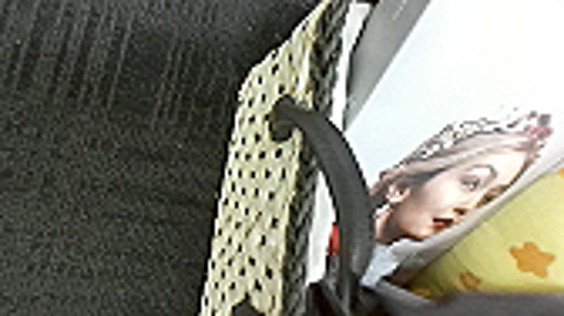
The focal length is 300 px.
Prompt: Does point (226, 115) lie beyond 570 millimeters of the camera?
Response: No

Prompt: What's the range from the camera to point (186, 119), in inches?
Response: 11.4 inches

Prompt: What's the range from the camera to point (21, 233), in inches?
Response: 9.8 inches

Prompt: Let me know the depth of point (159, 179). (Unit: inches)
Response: 11.1 inches

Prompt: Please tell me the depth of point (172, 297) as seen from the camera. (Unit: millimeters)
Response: 296 millimeters

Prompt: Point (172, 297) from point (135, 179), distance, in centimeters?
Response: 12.2 centimeters

